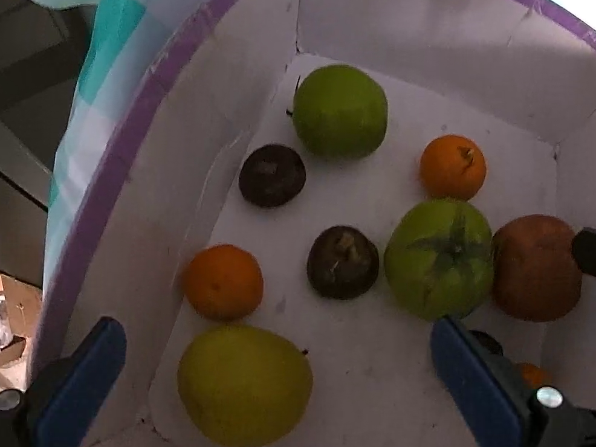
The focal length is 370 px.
Query: If the photo were cut vertically halfway between the green apple at pixel (340, 111) and the green tomato at pixel (440, 266), would the green tomato at pixel (440, 266) be on the right or left piece?
Options: left | right
Result: right
Query: In OpenGL-style texture coordinates with v = 0 at the bottom of the image, which has the greater v, the yellow apple at pixel (242, 384) or the red-brown apple at pixel (534, 266)?
Options: the red-brown apple | the yellow apple
Result: the red-brown apple
Query: If a printed copy of the photo were rotated by 180 degrees twice, where would the red-brown apple at pixel (534, 266) be, right or left?
Options: right | left
Result: right
Query: If the image is read out row by row starting from the top, is the yellow apple at pixel (242, 384) reached after the green tomato at pixel (440, 266)?
Options: no | yes
Result: yes
Query: Turning the camera which way, left or right, would succeed in moving the green tomato at pixel (440, 266) toward the centre of the frame?
Options: left | right
Result: right
Query: From the camera's view, which side of the red-brown apple at pixel (534, 266) faces away from the green apple at pixel (340, 111), right or left, so a sideways reach there won't hit the green apple at pixel (340, 111)?
Options: right | left
Result: right
